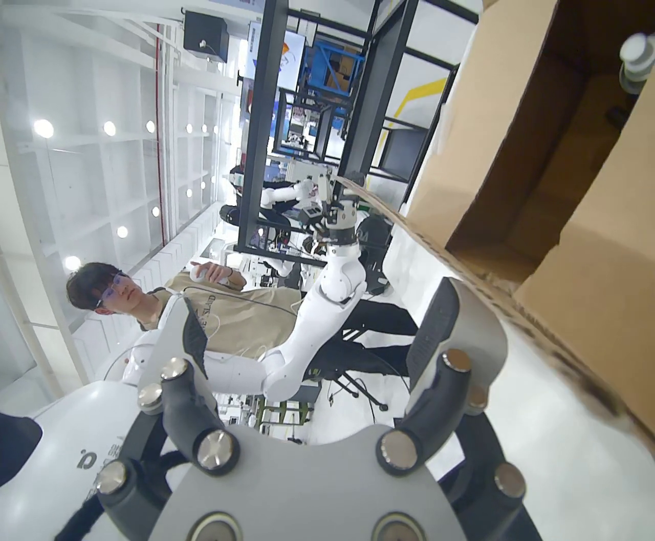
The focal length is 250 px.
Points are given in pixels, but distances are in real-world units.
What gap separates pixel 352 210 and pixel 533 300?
42.6cm

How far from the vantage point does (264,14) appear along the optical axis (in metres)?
0.56

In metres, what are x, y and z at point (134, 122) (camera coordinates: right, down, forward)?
(-2.854, -2.254, 3.479)

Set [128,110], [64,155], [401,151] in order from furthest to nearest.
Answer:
1. [128,110]
2. [64,155]
3. [401,151]

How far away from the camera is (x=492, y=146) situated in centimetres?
19.7

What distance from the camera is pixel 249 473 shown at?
5.2 cm

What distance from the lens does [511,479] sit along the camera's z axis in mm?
58

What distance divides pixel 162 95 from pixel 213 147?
4.583 ft

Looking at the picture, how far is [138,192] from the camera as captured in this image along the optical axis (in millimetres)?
3869

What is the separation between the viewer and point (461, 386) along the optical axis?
0.07 metres

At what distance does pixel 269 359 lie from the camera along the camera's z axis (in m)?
0.65

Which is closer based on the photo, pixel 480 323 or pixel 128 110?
pixel 480 323

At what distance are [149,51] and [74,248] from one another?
3.10m

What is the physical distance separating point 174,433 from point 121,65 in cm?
486.5

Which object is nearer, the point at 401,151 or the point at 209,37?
the point at 401,151

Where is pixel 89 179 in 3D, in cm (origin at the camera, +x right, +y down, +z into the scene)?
(-302.6, -120.5, 298.3)

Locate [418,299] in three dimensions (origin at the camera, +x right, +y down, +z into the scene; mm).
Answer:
(199, 62, 522)

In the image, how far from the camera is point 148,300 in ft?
3.23

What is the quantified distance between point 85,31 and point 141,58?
0.96 meters

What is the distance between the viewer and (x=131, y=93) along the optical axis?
328.0 cm

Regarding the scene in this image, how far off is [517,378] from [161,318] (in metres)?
1.13

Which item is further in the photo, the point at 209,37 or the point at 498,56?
the point at 209,37

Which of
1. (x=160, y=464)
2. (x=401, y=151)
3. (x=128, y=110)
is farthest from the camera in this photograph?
(x=128, y=110)
